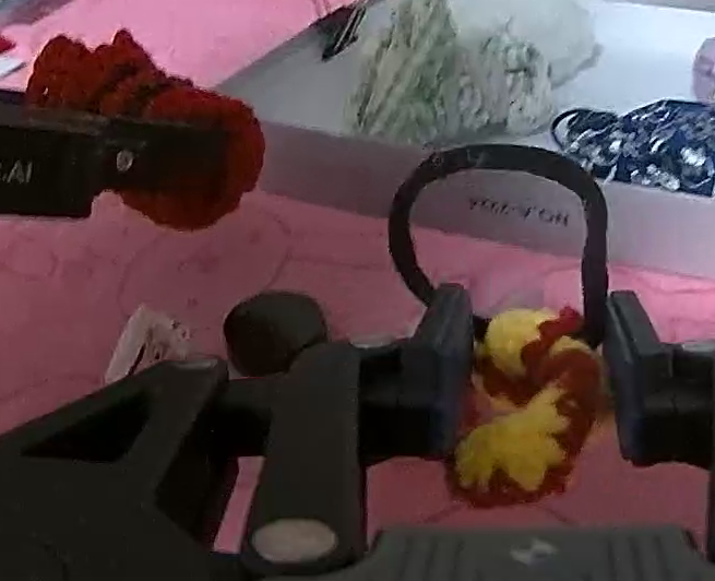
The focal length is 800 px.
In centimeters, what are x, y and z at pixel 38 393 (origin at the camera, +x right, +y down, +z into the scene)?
(-10.7, 3.8, 25.6)

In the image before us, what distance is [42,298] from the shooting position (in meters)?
0.299

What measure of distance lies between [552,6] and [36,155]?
305mm

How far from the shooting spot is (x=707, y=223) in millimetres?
248

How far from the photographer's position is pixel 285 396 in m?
0.087

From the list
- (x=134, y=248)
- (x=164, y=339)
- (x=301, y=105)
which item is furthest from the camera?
(x=301, y=105)

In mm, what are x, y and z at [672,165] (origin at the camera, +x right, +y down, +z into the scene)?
(113, -43, 276)

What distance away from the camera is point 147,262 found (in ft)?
1.021

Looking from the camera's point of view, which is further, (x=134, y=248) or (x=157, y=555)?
(x=134, y=248)

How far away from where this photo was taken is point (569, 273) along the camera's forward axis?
277 millimetres

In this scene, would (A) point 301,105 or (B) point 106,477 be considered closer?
(B) point 106,477

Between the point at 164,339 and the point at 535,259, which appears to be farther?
the point at 535,259

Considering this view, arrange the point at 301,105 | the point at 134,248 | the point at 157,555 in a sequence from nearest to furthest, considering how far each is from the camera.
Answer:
the point at 157,555
the point at 134,248
the point at 301,105

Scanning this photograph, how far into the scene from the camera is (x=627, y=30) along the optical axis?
433 millimetres

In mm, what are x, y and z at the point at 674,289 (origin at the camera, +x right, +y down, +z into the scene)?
(105, 2, 260)

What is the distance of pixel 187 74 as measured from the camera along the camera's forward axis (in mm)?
467

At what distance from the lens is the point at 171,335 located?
0.249 m

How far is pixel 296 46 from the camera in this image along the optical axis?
0.403 metres

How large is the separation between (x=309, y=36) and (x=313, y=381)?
351 millimetres

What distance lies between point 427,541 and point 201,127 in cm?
17.8

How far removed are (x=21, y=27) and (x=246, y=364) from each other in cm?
45.5

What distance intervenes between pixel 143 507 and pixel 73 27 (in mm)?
580
